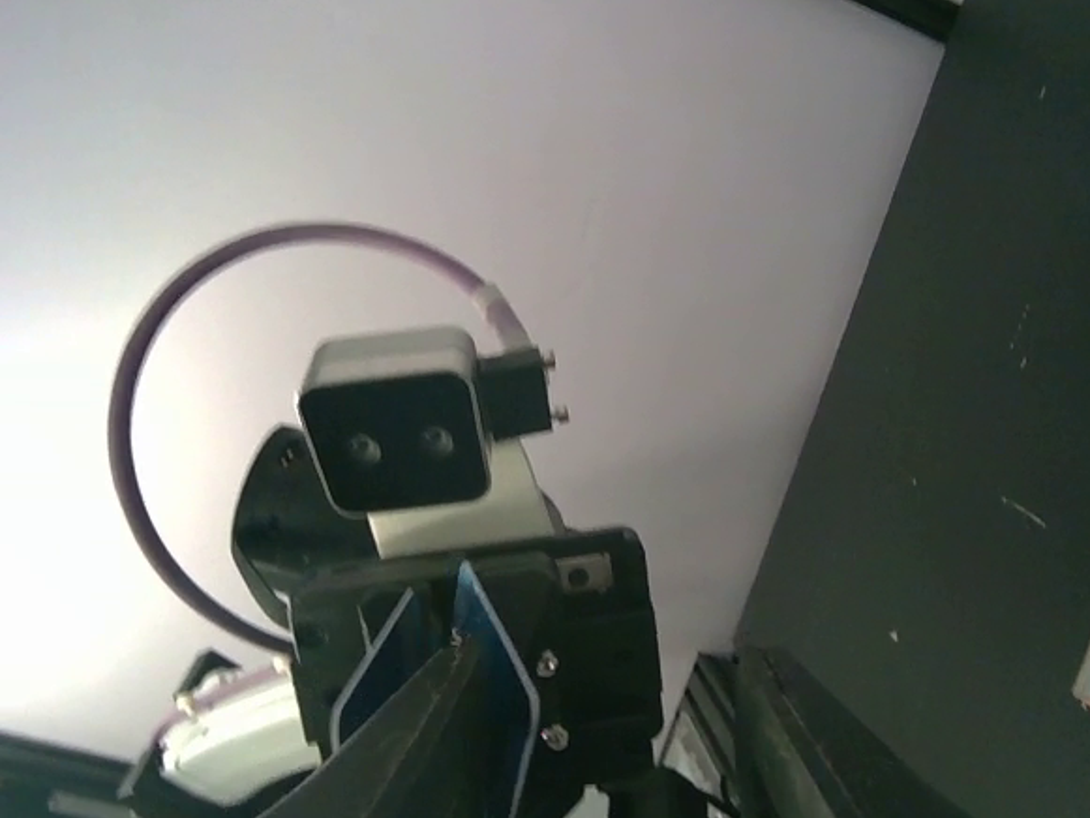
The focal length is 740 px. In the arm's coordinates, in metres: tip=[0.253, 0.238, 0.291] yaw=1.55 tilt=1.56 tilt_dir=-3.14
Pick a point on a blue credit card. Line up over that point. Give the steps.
Blue credit card: at (514, 706)
Spot straight below the gripper: right of the image
Error right in the image ≈ 0.008 m, ignoring height (the point only appears left of the landing spot because of the viewpoint)
Error up in the image ≈ -0.015 m
Image right, in the arm's axes = (cos(yaw), sin(yaw)) = (cos(1.55), sin(1.55)) = (0.021, 1.000)
Image up, in the arm's axes = (-sin(yaw), cos(yaw)) = (-1.000, 0.021)
Move = error right × image right + error up × image up = 0.008 × (0.021, 1.000) + (-0.015) × (-1.000, 0.021) = (0.015, 0.008) m
New position = tip + move = (0.253, 0.238) + (0.015, 0.008) = (0.268, 0.246) m
Distance to move = √(0.015² + 0.008²) = 0.017 m
Lined up before the move (within 0.02 m)? 0.017 < 0.02, so yes
